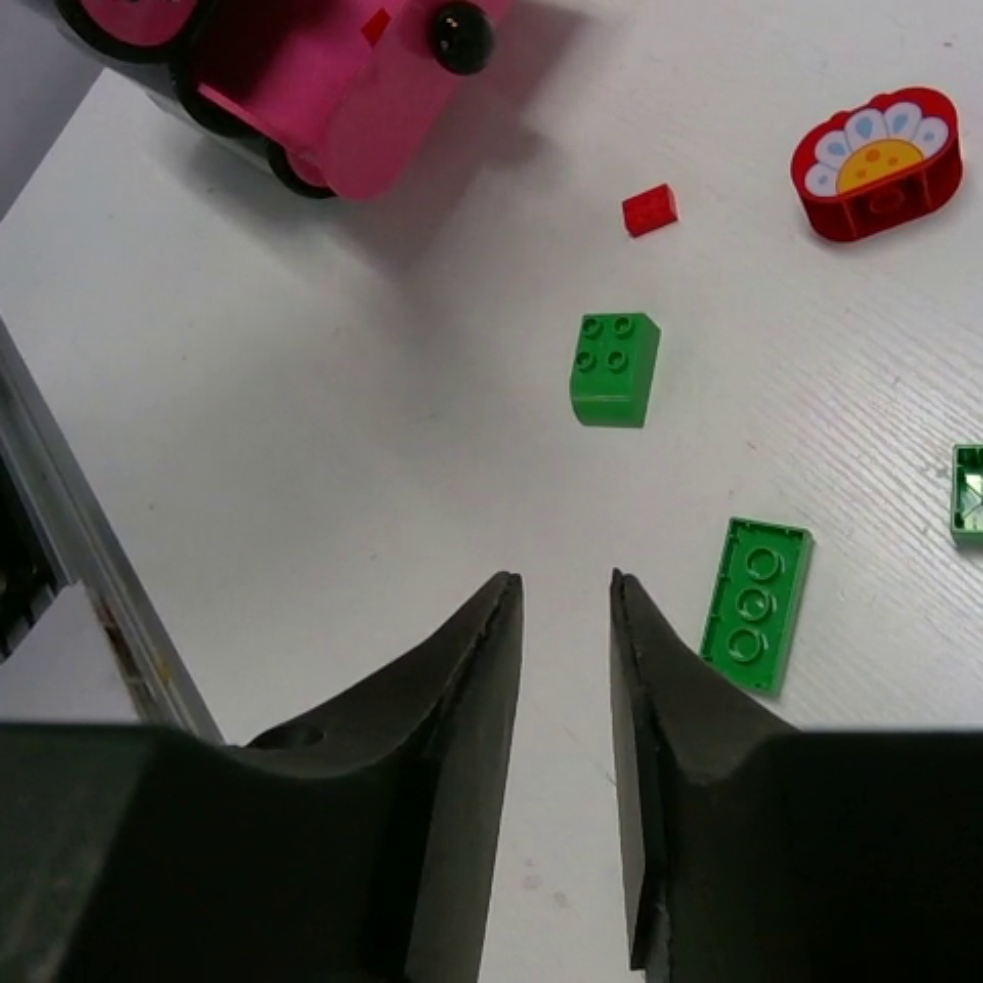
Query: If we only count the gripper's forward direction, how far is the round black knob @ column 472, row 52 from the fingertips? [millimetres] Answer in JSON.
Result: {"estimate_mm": 307}
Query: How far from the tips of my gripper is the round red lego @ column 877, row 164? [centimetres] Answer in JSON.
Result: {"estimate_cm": 24.4}
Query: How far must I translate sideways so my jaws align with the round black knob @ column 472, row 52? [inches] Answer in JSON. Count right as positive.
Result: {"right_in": -2.1}
